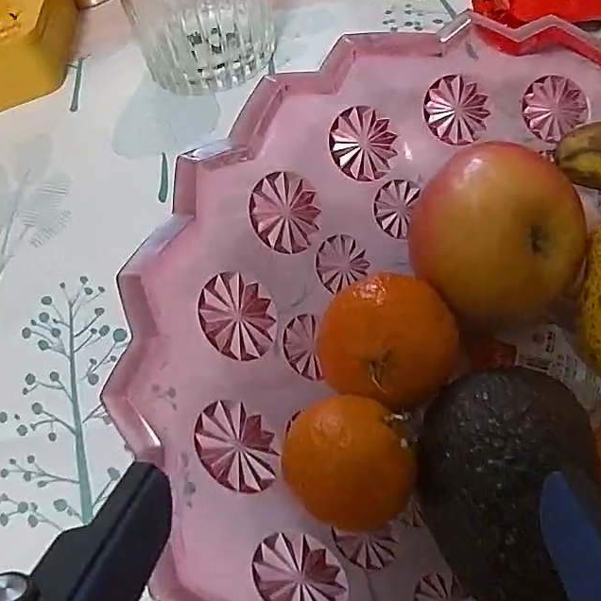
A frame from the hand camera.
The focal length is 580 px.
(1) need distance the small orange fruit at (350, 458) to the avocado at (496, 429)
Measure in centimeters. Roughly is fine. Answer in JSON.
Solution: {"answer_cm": 4}
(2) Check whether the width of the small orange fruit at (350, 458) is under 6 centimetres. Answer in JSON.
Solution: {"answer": true}
